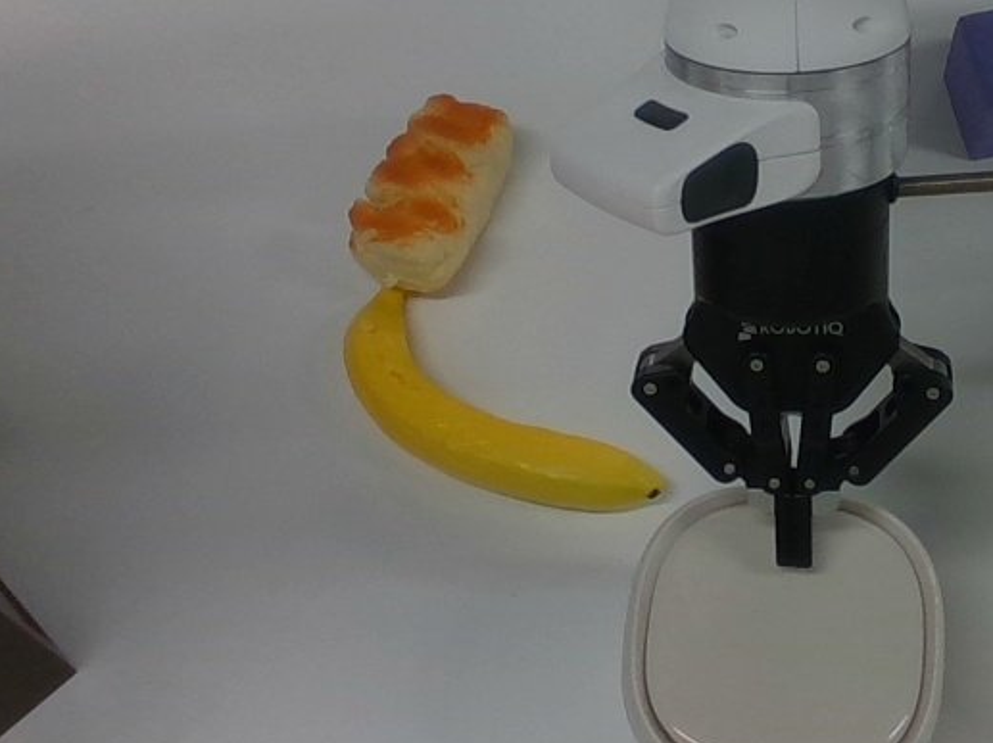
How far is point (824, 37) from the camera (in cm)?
56.9
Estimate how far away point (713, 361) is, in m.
0.67
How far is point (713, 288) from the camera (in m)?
0.63
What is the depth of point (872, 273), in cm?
63.2
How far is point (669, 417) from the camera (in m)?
0.68
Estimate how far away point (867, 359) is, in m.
0.66
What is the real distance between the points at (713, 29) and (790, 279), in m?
0.10
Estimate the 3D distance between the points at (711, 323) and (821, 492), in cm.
8.7
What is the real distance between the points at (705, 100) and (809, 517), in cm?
20.2
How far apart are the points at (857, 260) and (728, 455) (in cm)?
10.9
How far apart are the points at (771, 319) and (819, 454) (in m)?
0.08
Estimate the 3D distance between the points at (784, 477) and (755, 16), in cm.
20.3
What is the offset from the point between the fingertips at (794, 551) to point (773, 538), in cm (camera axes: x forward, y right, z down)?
-1.1, -0.9, -0.7
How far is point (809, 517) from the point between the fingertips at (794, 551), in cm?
2.5
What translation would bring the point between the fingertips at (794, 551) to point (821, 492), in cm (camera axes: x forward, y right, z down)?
-3.0, 1.0, -2.8
